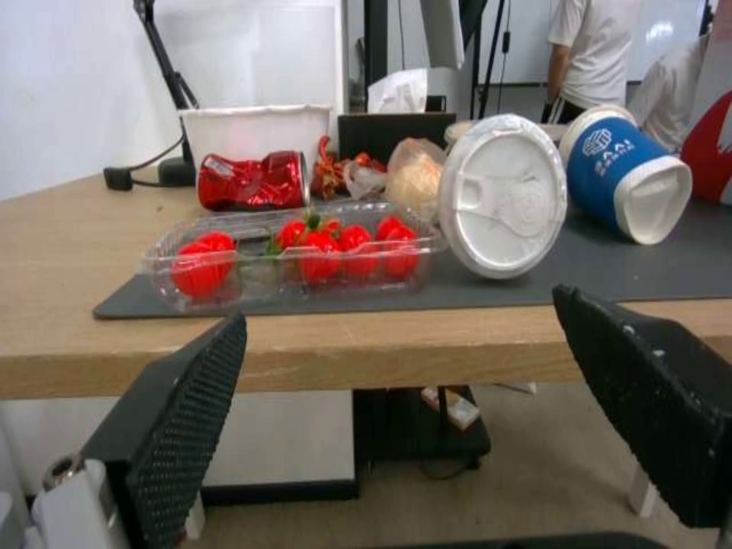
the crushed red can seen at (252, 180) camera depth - 43.2 centimeters.
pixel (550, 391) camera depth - 144.3 centimeters.
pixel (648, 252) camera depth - 30.4 centimeters.
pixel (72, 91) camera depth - 75.0 centimeters.
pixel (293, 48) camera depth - 71.0 centimeters.
